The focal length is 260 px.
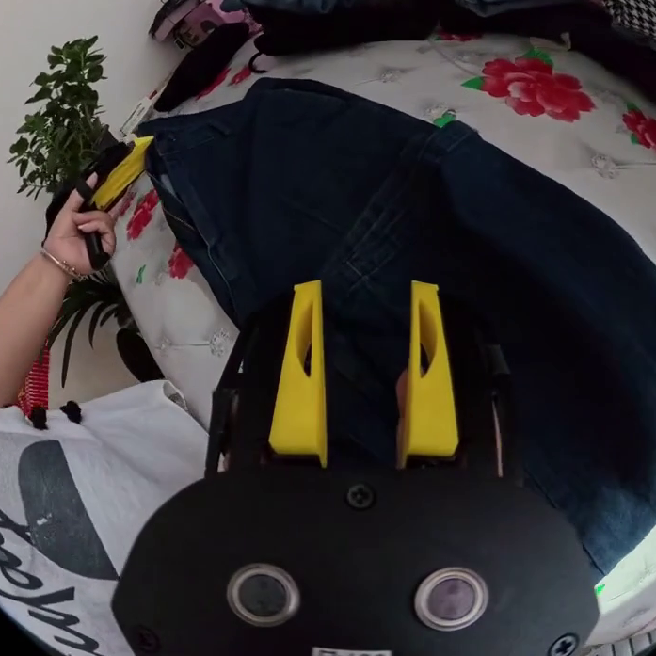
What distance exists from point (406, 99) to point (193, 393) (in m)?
0.47

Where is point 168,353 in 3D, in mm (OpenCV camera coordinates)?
(-233, 42, 351)

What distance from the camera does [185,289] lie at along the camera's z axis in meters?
0.36

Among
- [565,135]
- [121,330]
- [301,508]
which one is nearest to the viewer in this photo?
[301,508]

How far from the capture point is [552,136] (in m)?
0.17

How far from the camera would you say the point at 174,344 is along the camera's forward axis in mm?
345

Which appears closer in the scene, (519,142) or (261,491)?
(261,491)

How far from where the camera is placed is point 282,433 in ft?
0.22

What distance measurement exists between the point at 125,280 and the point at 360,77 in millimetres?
587

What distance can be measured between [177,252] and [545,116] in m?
0.56

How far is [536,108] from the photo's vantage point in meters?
0.17

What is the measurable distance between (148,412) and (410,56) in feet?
1.95

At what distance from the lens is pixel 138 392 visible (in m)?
0.25

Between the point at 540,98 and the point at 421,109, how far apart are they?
0.521 ft

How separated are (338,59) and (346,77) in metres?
0.08

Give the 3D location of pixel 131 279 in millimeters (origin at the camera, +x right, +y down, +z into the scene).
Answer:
(-404, -85, 453)

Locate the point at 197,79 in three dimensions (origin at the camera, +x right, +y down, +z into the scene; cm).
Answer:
(-40.7, -68.9, 49.2)

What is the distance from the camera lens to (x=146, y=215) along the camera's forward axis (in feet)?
1.58

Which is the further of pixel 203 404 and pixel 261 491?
pixel 203 404

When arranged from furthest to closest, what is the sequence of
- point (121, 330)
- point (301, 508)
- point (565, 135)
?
point (121, 330) > point (565, 135) > point (301, 508)

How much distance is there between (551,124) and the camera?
164 millimetres

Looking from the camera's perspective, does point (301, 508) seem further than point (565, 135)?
No

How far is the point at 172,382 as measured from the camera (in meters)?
0.34
